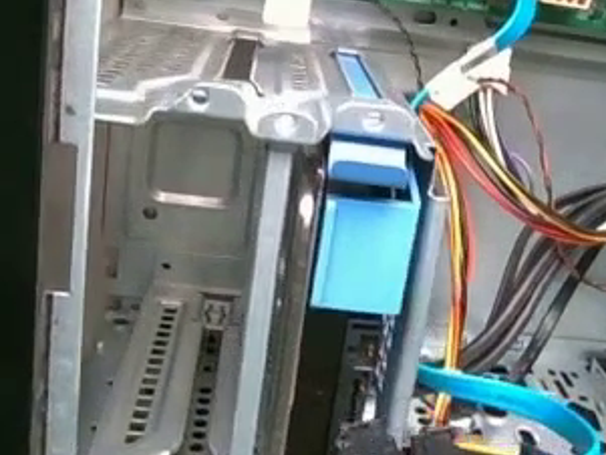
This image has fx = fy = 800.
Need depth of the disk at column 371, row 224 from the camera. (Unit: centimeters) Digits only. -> 17.6
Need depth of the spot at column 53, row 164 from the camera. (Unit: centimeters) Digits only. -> 15.7
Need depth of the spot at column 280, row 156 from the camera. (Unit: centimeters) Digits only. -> 17.2
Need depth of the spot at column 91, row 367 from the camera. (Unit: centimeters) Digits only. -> 29.0
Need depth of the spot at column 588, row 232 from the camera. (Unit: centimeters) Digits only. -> 27.4
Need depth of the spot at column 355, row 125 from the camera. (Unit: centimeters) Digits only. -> 16.6
